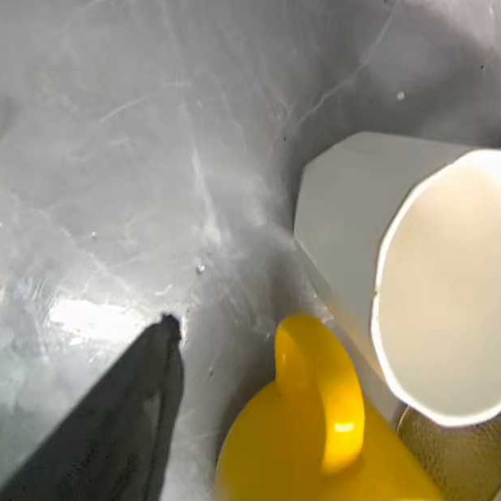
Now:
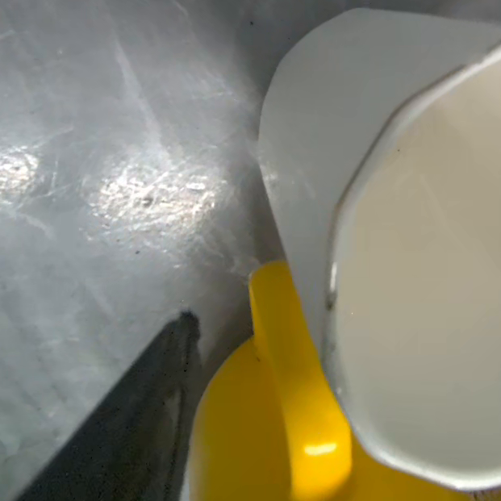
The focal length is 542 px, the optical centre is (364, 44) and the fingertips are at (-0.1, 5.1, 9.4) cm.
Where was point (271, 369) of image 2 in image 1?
[309, 372]
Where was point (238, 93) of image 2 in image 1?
[271, 189]
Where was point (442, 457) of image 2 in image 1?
[436, 407]
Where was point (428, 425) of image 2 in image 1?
[427, 391]
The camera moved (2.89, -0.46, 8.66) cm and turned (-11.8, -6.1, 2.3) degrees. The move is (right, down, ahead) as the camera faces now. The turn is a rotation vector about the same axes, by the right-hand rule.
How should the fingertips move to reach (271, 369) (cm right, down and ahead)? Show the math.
In image 1: (309, 372)
Lens distortion: small
Without the rotation = (309, 372) rotated by (11.8, 6.1, -2.3) degrees = (379, 234)
Parallax in y = 234 - 369 = -135 px
Pixels from centre = 234 - 44 = 190 px
Depth = (focal length * move down - pixels from centre * move ahead) / parallax = (542 * (-0.46) - 190 * 8.66) / (-135) = (-249.32 - 1645.4) / (-135) = -1894.72 / (-135) = 14.0 cm
Right of the camera ≈ -2.4 cm
Down from the camera ≈ 7.8 cm
From the fingertips = (right, down, depth) - fingertips = (-2.4, 7.8, 14.0) - (-0.1, 5.1, 9.4) = (-2.3, 2.7, 4.6) cm
Would closing now pinch that exact spot? no
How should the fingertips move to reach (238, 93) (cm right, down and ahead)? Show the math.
In image 1: (271, 189)
Lens distortion: small
Without the rotation = (271, 189) rotated by (11.8, 6.1, -2.3) degrees = (335, 75)
Parallax in x = 335 - 238 = 97 px
Pixels from centre = 335 - 364 = -29 px
Depth = (focal length * move right - pixels from centre * move ahead) / parallax = (542 * 2.89 - (-29) * 8.66) / 97 = (1566.38 - (-251.14)) / 97 = 1817.52 / 97 = 18.7 cm
Right of the camera = (x - centre x) * depth / focal length = (238 - 364) * 18.7 / 542 = -4.3 cm
Down from the camera = (y - centre y) * depth / focal length = (93 - 44) * 18.7 / 542 = 1.7 cm
From the fingertips = (right, down, depth) - fingertips = (-4.3, 1.7, 18.7) - (-0.1, 5.1, 9.4) = (-4.2, -3.4, 9.3) cm
Would closing now pinch that exact spot? no
